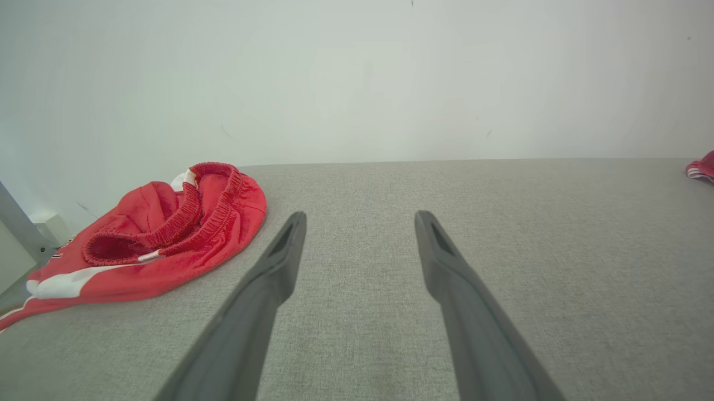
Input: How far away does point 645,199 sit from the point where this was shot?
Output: The z-distance from the camera to point 645,199 is 32.0 centimeters.
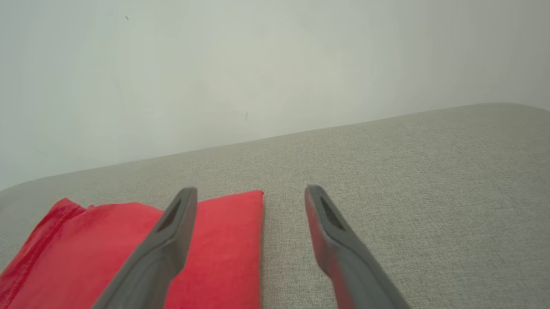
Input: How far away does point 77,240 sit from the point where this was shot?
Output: The z-distance from the camera to point 77,240 is 22.5 centimeters.
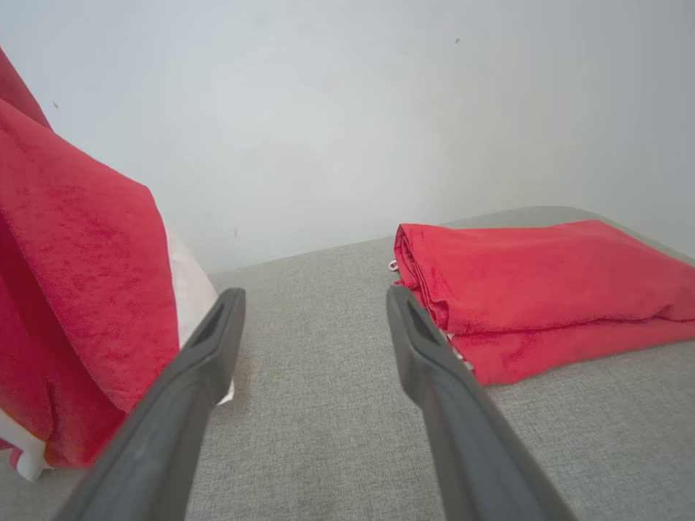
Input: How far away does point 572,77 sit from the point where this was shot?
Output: The z-distance from the camera to point 572,77 is 54.6 centimeters.
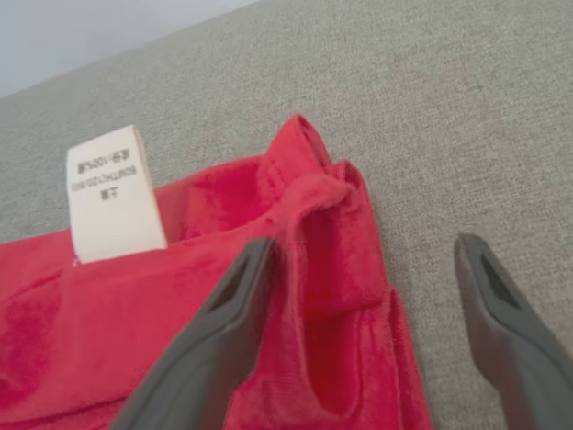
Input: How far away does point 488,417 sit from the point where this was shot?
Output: The z-distance from the camera to point 488,417 is 9.9 centimeters.
